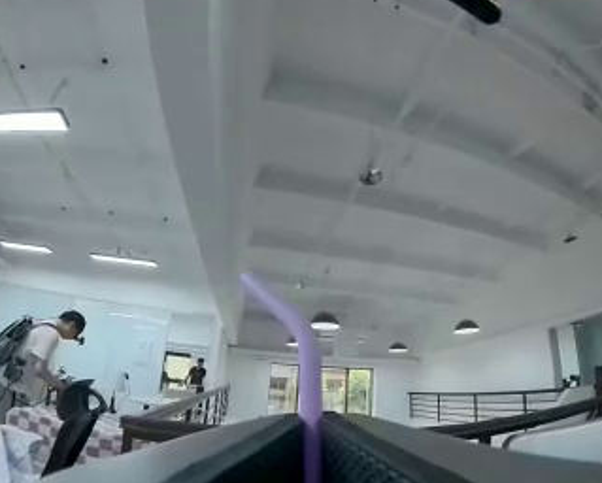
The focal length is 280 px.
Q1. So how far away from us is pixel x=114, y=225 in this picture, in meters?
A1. The camera sees pixel x=114, y=225 at a depth of 4.922 meters.

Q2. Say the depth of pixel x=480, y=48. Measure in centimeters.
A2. Measured from the camera, pixel x=480, y=48 is 197.9 centimeters away.

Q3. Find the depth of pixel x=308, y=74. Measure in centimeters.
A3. The depth of pixel x=308, y=74 is 248.7 centimeters.

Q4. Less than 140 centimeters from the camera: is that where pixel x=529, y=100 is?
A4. no

